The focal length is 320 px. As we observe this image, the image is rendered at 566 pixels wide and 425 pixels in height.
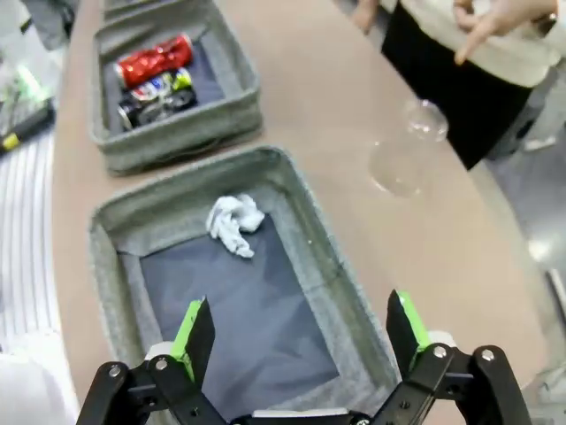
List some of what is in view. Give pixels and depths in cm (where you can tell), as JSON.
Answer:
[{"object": "paper ball", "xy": [234, 224], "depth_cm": 34.0}, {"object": "cup", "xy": [407, 155]}]

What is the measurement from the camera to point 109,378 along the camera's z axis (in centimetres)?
8.2

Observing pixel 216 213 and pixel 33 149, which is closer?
pixel 216 213

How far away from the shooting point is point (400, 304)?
0.399 feet

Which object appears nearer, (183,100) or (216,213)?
(216,213)

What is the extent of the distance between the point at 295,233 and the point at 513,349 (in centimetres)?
33.7

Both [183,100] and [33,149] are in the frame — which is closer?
[183,100]

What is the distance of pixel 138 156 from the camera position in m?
0.37

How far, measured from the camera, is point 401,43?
0.58 metres

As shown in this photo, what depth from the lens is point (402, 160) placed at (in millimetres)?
438

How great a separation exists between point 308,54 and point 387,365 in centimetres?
50.5

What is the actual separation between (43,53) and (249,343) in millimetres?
895

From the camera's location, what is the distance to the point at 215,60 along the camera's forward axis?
48.8 centimetres

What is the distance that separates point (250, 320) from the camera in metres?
0.33

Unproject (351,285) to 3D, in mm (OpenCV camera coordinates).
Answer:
(62, 57, 278)

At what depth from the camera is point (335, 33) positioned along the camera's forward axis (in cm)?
56.7

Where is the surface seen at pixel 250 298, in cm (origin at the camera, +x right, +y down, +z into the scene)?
(-3.2, 8.2, 33.7)

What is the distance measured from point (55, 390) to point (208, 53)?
620mm
